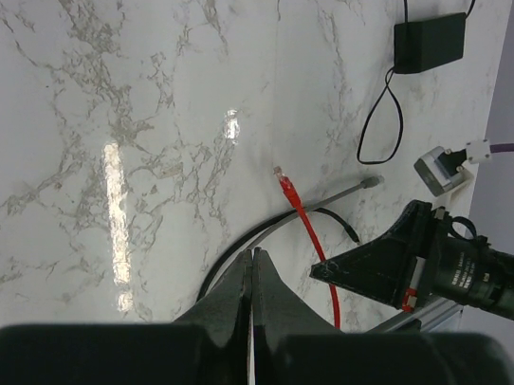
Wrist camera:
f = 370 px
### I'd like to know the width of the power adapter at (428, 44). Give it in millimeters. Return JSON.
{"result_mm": 58}

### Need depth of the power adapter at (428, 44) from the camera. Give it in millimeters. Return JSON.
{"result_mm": 441}

